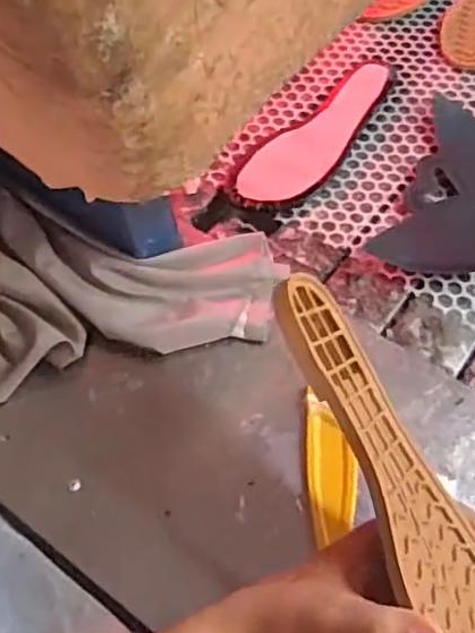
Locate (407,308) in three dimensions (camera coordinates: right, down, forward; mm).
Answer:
(136, -7, 540)

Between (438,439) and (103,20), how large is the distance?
323 millimetres

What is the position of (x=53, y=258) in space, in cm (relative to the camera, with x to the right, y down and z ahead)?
(-13.3, -4.5, 52.5)

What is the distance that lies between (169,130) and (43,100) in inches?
2.85

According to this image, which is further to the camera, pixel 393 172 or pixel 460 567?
pixel 393 172

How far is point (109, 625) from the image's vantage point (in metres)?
0.423

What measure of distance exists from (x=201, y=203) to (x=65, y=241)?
0.133m

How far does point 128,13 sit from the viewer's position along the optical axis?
0.347 meters

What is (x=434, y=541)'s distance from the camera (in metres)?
0.354

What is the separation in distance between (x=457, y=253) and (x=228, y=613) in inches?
13.34

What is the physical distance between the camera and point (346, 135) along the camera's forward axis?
62.4 cm

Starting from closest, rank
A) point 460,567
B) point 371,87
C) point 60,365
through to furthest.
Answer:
point 460,567 < point 60,365 < point 371,87

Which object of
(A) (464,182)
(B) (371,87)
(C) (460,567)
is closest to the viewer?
(C) (460,567)

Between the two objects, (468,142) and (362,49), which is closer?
(468,142)

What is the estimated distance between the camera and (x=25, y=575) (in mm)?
443

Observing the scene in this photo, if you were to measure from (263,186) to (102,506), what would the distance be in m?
0.295

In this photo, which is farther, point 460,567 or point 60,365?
point 60,365

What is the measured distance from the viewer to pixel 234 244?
535 mm

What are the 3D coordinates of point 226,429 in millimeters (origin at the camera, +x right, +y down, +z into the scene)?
(-6, 74, 475)

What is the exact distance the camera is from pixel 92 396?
1.633 ft

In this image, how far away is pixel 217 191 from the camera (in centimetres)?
61.3

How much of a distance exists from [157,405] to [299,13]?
0.948ft

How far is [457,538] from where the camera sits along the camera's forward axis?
0.366 meters
